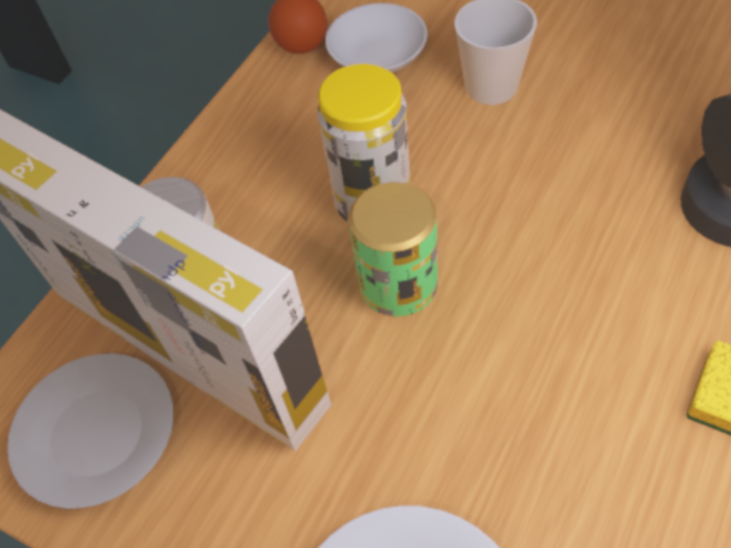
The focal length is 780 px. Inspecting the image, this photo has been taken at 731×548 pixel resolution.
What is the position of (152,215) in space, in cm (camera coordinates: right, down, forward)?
(-14.9, -4.0, 55.3)

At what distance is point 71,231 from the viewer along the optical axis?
0.567m

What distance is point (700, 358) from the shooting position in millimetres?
677

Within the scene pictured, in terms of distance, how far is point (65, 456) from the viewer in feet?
2.206

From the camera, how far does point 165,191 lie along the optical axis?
2.279 feet

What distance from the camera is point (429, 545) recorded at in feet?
1.953

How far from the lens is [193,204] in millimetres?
683

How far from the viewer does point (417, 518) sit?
600 mm

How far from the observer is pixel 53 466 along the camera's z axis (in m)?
0.666

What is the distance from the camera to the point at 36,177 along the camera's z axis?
584 mm
